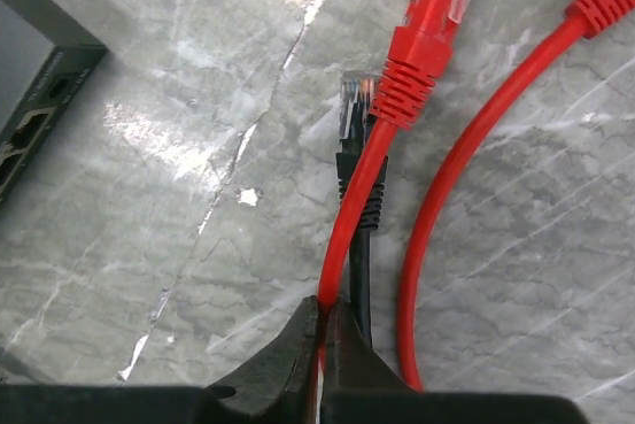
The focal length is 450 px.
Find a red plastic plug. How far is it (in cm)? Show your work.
Position in the image: (420, 49)
Endpoints: (393, 39), (450, 58)
Size in the image = √((450 − 393)² + (58 − 39)²) = 60 px
Real size ≈ 1.5 cm
Depth = focal length × real size ÷ size in the image = 450 × 1.5 ÷ 60 = 11.2 cm
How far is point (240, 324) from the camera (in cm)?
15.9
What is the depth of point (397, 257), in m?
0.15
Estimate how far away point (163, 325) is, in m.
0.16
